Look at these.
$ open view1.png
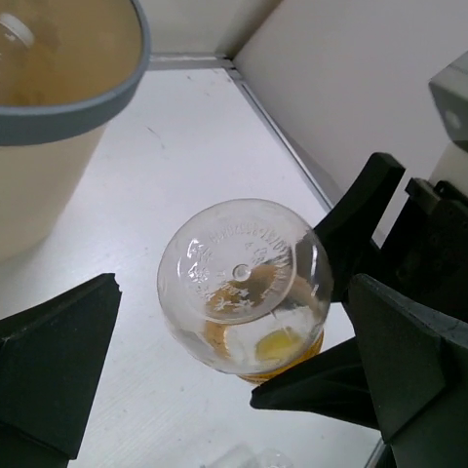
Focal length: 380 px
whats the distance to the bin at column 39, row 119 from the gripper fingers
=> 14.6 cm
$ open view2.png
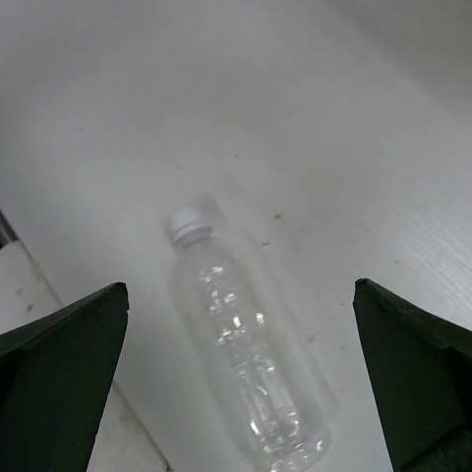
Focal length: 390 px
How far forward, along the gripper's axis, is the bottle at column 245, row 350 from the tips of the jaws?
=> 5.8 cm
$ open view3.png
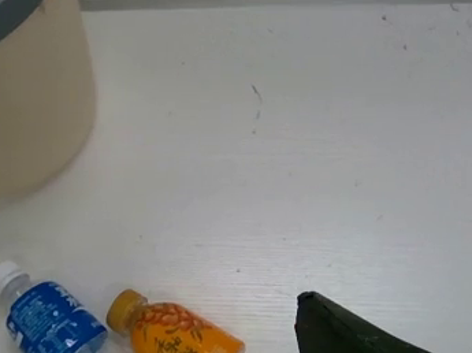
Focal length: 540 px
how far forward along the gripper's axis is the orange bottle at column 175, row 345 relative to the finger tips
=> 13.4 cm
